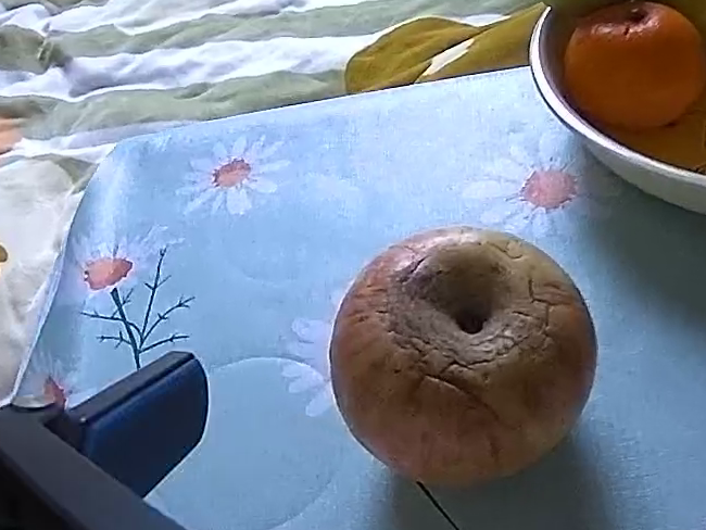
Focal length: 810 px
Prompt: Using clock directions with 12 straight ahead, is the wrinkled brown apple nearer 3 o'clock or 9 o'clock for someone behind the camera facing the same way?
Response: 3 o'clock.

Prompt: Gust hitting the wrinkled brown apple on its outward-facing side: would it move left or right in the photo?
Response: Left.

